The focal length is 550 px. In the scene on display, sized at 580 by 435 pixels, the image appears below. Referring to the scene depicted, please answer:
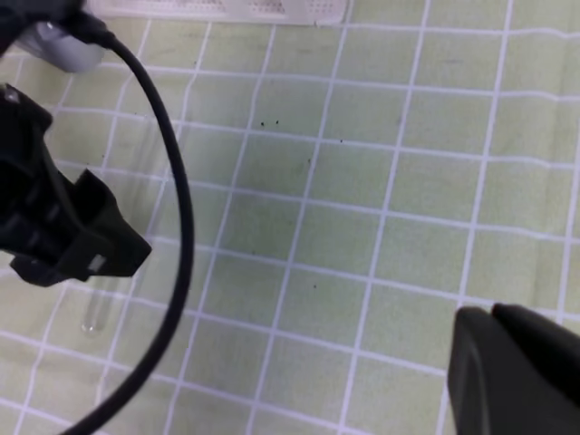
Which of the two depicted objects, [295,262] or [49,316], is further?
[49,316]

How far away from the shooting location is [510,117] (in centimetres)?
30.1

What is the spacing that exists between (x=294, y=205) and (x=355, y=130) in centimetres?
5.6

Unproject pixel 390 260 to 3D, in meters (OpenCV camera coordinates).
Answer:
(0.059, 0.015, 0.297)

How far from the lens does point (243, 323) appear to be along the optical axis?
30.8 cm

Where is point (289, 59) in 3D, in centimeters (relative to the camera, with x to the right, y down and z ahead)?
(0.6, -10.8, 34.5)

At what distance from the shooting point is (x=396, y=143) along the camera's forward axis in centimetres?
31.3

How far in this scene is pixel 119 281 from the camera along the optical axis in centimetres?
33.3

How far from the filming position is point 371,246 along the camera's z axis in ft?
0.989

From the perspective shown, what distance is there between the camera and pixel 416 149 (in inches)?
12.19

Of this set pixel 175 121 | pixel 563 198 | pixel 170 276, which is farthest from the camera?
pixel 175 121

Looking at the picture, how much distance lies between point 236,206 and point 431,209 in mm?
112

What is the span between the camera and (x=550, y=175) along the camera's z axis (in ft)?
0.944

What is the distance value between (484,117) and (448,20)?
0.217 feet

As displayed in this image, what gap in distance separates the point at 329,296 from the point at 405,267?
0.143 ft

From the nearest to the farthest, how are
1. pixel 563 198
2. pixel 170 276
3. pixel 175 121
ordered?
pixel 563 198 → pixel 170 276 → pixel 175 121

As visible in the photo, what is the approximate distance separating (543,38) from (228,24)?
0.190 metres

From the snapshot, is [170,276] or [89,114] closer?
[170,276]

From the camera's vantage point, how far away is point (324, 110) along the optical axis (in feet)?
1.083

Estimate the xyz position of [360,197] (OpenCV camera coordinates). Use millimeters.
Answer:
(45, -20, 310)

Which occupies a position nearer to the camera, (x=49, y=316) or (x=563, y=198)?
(x=563, y=198)

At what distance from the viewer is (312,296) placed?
11.89 inches
